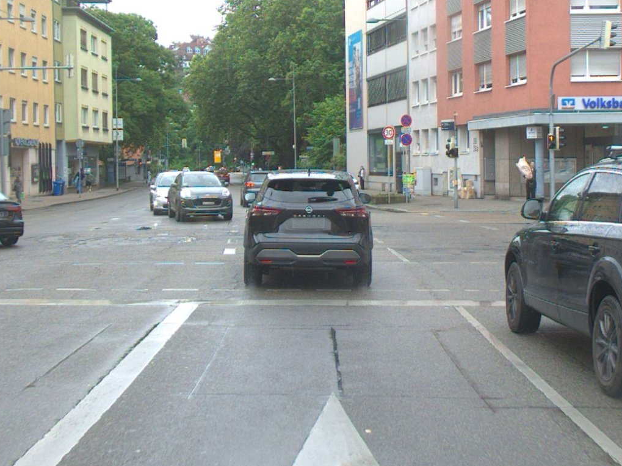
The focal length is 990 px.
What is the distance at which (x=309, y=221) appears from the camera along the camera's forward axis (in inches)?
512

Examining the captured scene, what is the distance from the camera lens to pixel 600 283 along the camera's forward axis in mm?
7550

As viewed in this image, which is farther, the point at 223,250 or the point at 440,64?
the point at 440,64

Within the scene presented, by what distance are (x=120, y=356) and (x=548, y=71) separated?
35.4 meters

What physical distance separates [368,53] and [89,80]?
75.8ft

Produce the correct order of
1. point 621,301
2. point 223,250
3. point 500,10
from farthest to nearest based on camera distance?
point 500,10
point 223,250
point 621,301

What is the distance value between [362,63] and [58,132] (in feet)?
74.1

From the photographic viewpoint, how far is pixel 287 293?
13436 mm

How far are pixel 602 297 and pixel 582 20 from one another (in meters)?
35.8

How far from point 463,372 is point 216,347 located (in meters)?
2.39

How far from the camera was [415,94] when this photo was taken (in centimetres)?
5850

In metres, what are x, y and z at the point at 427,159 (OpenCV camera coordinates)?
(6.66, -3.99, 56.15)

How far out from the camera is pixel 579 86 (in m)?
41.1

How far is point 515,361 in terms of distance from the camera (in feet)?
28.0

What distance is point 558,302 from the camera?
28.2ft

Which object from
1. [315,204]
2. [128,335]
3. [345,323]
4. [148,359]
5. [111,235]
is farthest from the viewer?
[111,235]

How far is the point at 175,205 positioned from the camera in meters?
32.8

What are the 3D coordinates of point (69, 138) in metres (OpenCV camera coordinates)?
(-18.00, -6.71, 73.68)

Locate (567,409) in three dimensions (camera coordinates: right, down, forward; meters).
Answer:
(1.74, 1.14, 6.72)

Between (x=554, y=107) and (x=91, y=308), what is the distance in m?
32.7

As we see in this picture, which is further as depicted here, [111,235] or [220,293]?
[111,235]

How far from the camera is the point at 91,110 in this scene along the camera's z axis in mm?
77936

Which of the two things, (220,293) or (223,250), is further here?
(223,250)
